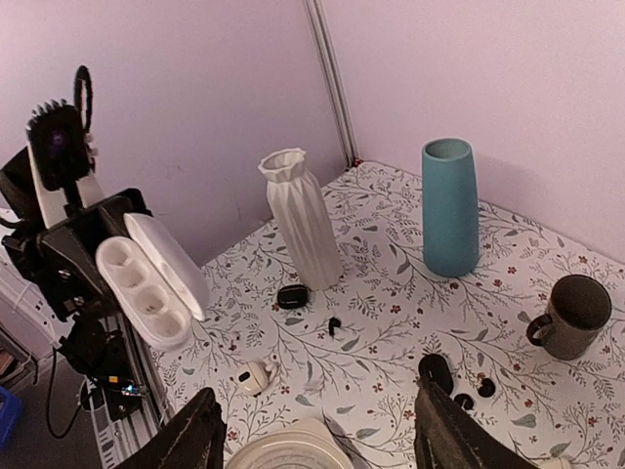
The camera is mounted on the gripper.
Operator: Suppose a pointer is wrongly resting on the ribbed white vase instead of the lid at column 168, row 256. To fix it, should it slide left or right in the picture?
Robot: Left.
Operator: Advising a photographer using on-camera flash on two matching objects: which risks being overexposed, the lid or the ribbed white vase?
Robot: The lid.
Operator: Applying a synthetic depth-of-field filter focused right near the lens, which would lose more detail, the ribbed white vase or the lid?
Robot: The ribbed white vase.
Operator: Switching this landscape shot to portrait by rotating it 90 degrees to the left, is the ribbed white vase above or below the lid?
Robot: Above.
